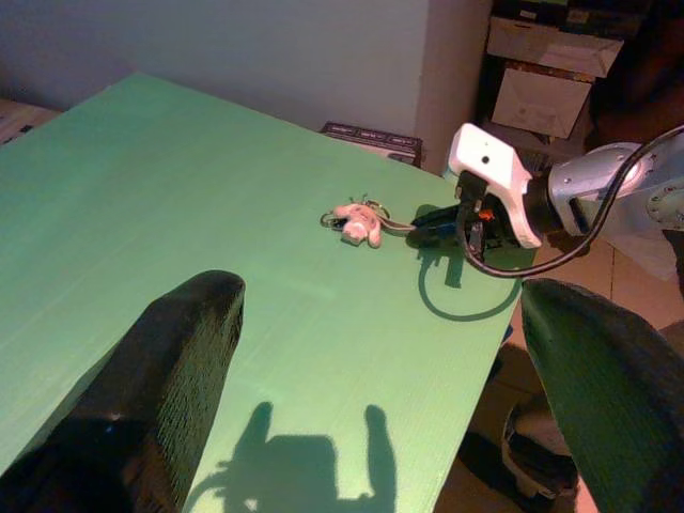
the point at (306, 264) observed depth:
16.0 inches.
distance the point at (230, 227) to the point at (222, 187):
2.4 inches.
the point at (424, 249)/the point at (172, 293) farther from lens:
The point at (424, 249).
larger camera distance the point at (425, 369) or the point at (230, 227):
The point at (230, 227).
the point at (408, 355) observed depth:
13.8 inches.
the point at (222, 187) observed depth:
18.6 inches.
the point at (408, 355) → the point at (425, 369) length:
0.7 inches.
